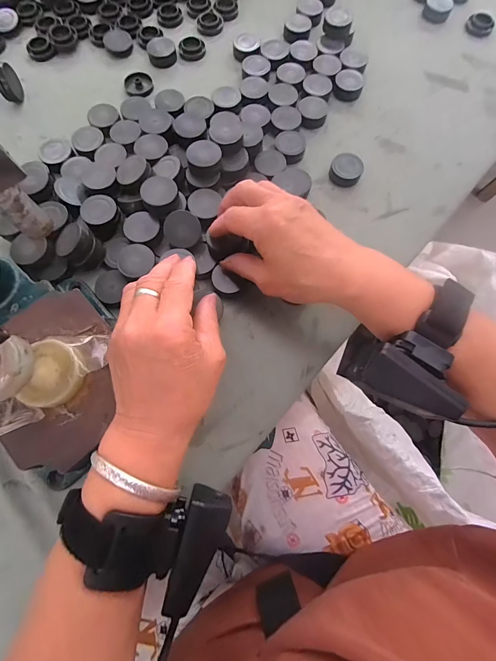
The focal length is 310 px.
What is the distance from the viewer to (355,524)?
29.7 centimetres

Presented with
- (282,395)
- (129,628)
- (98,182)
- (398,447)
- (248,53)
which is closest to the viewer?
(129,628)

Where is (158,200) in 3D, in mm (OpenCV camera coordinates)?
(-81, -117, 276)

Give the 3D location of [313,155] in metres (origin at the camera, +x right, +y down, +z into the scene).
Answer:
(0.072, -0.193, 0.337)

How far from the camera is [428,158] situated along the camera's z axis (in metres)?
0.337

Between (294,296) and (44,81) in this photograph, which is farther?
(44,81)

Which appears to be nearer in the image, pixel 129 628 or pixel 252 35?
pixel 129 628

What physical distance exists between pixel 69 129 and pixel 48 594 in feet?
1.346

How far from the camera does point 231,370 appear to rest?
271 mm

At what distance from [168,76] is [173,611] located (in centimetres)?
51.3

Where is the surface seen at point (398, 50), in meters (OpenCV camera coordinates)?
(0.189, -0.351, 0.383)

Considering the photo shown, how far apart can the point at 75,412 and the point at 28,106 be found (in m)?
0.364

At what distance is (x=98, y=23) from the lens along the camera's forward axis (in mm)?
381

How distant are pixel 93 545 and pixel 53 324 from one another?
0.545 feet

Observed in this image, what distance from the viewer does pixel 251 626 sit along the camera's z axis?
0.238 m

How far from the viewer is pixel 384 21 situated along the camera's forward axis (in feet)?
1.297

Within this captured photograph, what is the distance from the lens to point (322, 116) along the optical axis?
343 mm

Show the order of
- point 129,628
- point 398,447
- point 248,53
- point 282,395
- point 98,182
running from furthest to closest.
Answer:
point 248,53
point 398,447
point 98,182
point 282,395
point 129,628

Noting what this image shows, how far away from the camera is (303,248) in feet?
0.687

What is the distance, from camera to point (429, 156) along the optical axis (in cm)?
33.7

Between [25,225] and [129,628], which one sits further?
[129,628]

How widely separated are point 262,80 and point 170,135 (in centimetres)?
13.7

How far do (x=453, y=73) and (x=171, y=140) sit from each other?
0.351m
